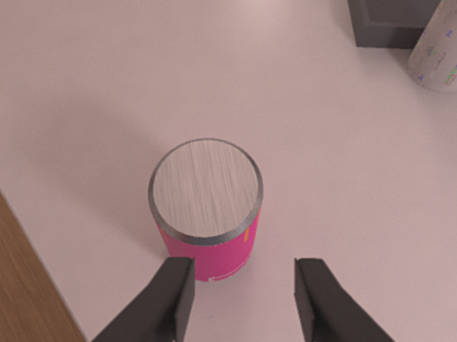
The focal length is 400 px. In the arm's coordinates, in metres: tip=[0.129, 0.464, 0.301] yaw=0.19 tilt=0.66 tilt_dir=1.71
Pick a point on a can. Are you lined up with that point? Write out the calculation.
Can: at (207, 204)
Spot straight below the gripper: (233, 334)
Gap right in the picture ≈ -0.019 m
Gap up in the picture ≈ 0.061 m
Picture right, in the arm's axes = (cos(yaw), sin(yaw)) = (cos(0.19), sin(0.19)) = (0.982, 0.189)
Picture up, in the arm's axes = (-sin(yaw), cos(yaw)) = (-0.189, 0.982)
Move = gap right × picture right + gap up × picture up = -0.019 × (0.982, 0.189) + 0.061 × (-0.189, 0.982) = (-0.030, 0.056) m
New position = tip + move = (0.129, 0.464) + (-0.030, 0.056) = (0.099, 0.520) m
Distance to move = √((-0.030)² + 0.056²) = 0.064 m
Lined up (within 0.02 m)? 0.064 ≥ 0.02, so no
